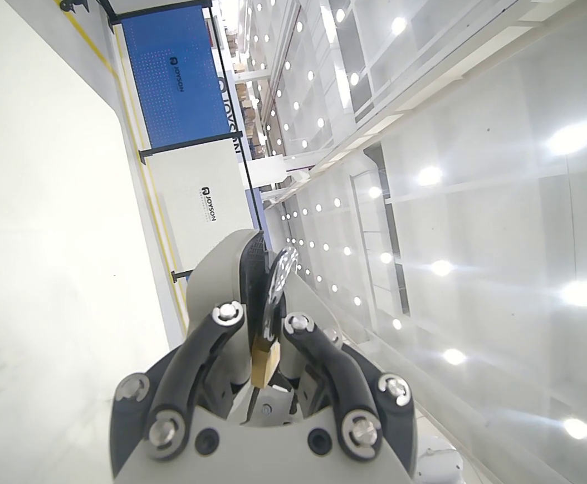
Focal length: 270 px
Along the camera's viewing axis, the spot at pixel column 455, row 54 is 350.3 centimeters out.
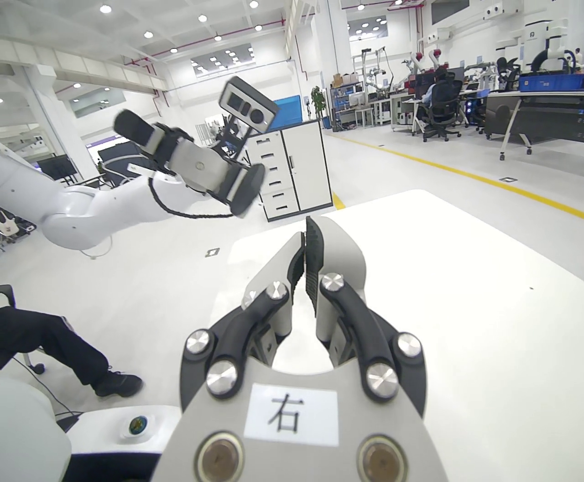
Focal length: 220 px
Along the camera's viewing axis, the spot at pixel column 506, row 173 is 195.4 centimeters out.
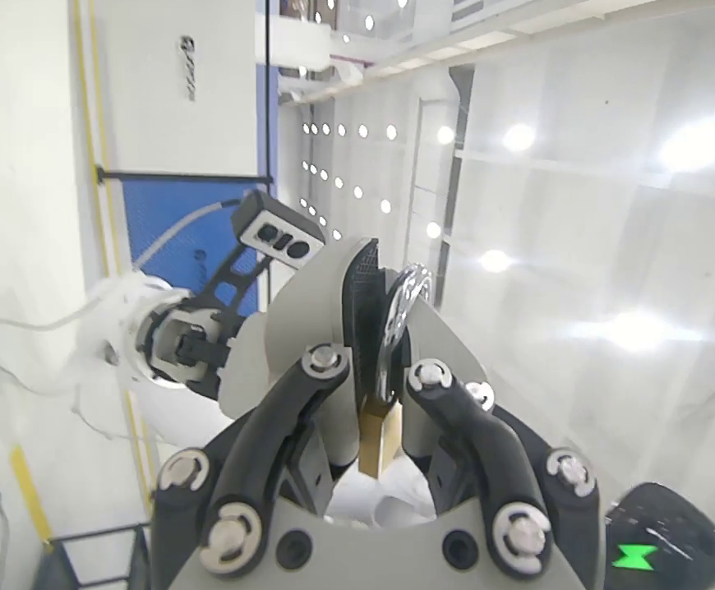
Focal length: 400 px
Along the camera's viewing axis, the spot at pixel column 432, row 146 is 530.5 centimeters out.
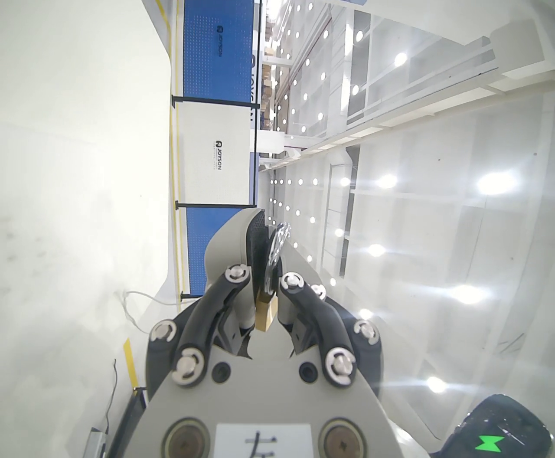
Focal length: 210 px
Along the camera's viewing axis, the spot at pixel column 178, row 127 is 261.9 centimeters out.
